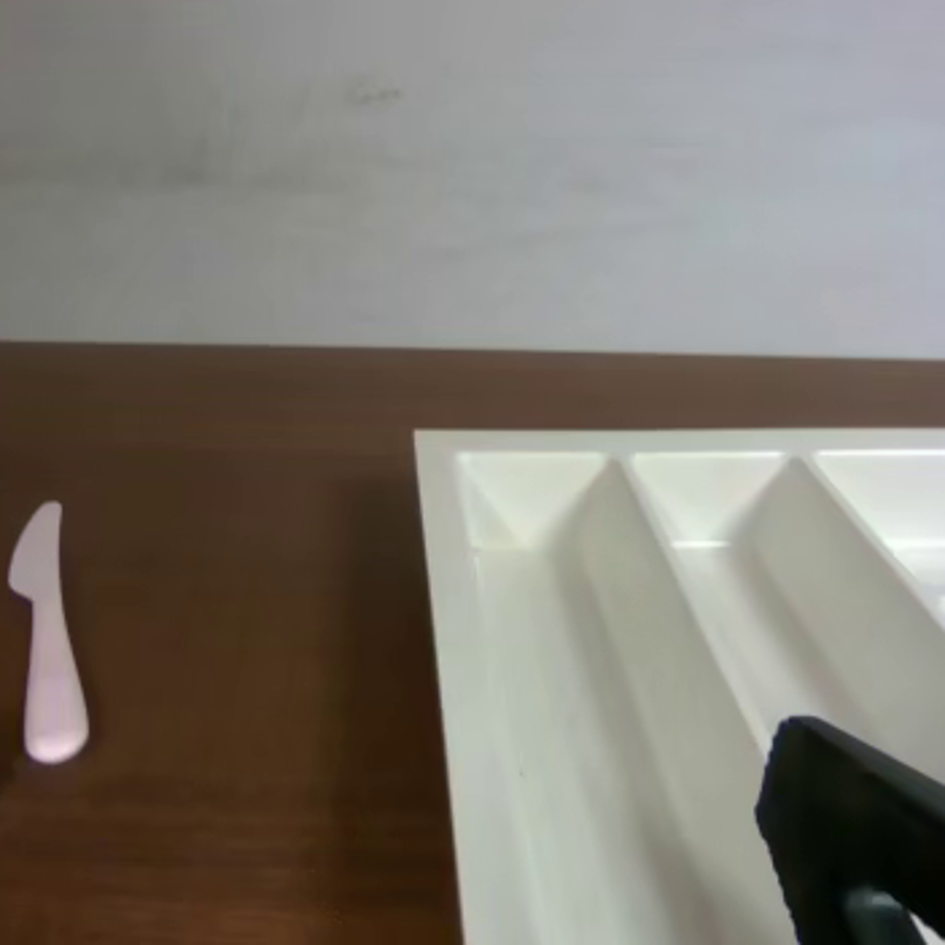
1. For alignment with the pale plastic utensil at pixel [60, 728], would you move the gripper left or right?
Left.
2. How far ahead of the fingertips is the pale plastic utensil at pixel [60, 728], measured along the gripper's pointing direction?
About 0.164 m.
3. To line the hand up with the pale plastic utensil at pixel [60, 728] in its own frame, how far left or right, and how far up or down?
Left by 0.105 m, down by 0.147 m.
